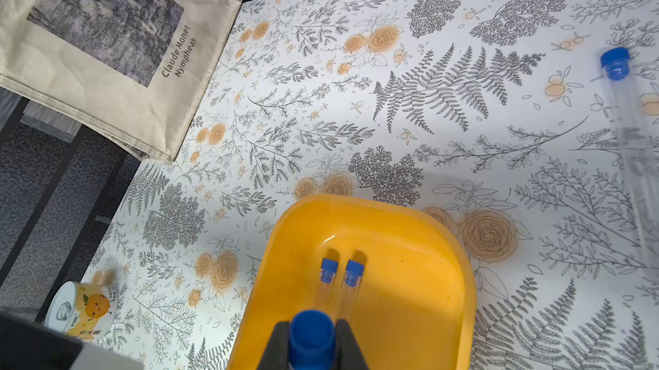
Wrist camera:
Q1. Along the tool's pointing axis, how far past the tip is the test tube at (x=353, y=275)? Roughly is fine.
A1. 0.13 m.

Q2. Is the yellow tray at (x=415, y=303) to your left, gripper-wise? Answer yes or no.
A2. No.

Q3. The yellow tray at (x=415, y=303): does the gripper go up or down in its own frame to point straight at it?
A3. Down.

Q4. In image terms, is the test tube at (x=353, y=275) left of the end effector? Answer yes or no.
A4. No.

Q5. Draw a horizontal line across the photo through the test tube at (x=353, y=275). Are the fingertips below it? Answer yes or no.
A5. Yes.

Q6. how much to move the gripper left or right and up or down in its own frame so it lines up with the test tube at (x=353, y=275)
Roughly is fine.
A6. 0.04 m right, then 0.10 m down.

